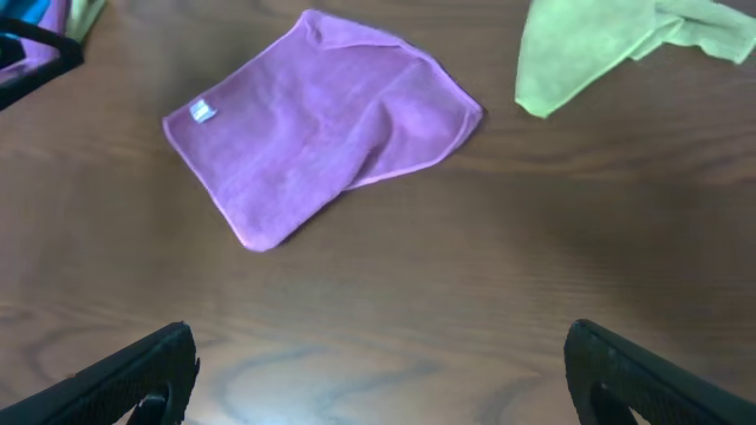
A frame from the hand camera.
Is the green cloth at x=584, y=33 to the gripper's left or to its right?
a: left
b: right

b

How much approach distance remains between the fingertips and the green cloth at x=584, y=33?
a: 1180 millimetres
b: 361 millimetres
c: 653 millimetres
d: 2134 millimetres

b

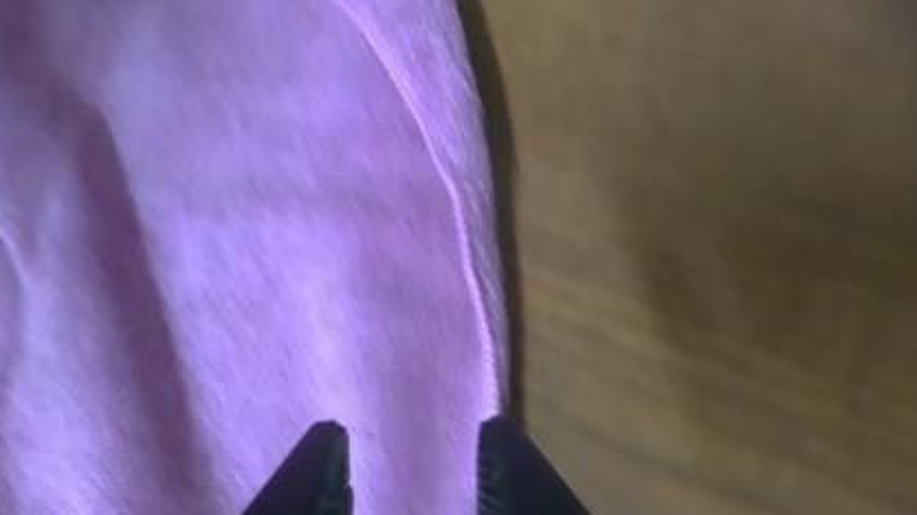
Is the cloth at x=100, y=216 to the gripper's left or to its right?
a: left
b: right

a

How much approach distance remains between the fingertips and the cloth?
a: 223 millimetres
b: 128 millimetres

b

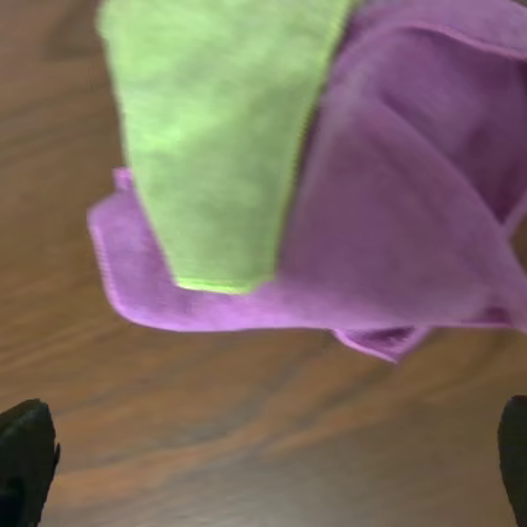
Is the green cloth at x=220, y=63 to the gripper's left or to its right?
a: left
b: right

a

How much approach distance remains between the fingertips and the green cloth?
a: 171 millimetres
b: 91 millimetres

a

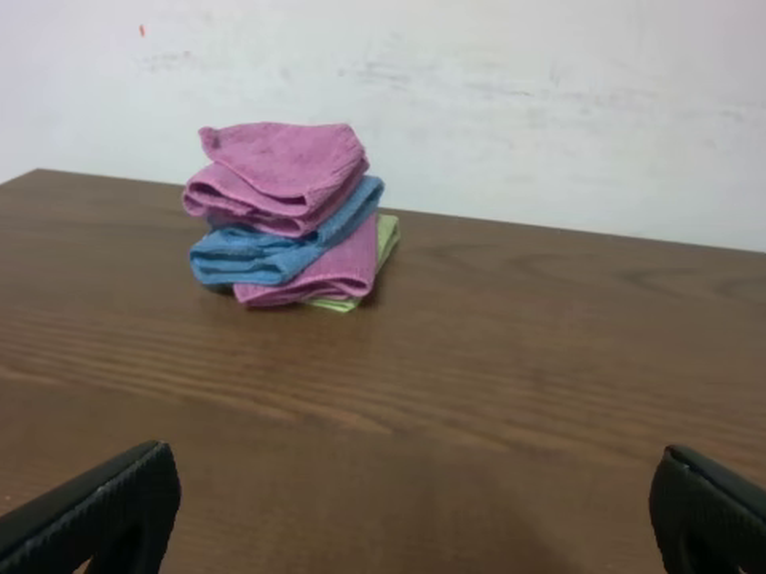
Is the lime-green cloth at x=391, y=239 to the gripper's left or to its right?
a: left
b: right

a

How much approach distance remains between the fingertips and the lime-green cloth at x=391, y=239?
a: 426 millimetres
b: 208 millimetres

a

